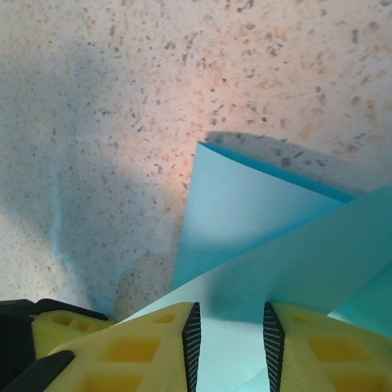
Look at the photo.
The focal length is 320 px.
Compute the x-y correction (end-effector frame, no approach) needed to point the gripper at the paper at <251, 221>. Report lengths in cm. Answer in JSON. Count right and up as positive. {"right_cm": 0.7, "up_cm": 1.6}
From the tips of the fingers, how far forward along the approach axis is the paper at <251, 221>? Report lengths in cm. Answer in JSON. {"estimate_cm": 2.9}
